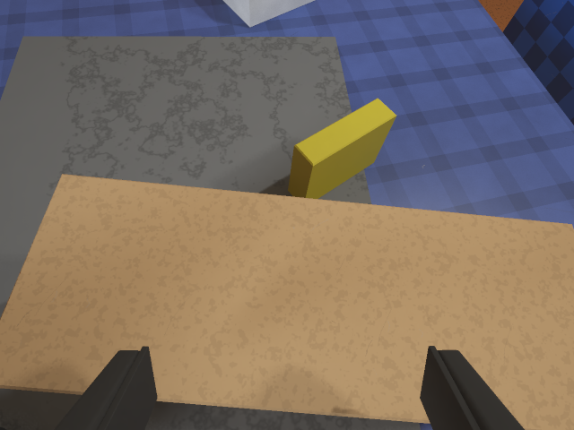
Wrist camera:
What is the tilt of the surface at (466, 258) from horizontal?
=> 0 deg
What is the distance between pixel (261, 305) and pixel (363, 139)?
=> 13.7 cm
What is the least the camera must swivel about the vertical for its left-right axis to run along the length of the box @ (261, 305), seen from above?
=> 4 deg
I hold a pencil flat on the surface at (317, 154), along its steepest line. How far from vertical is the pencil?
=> 90 deg
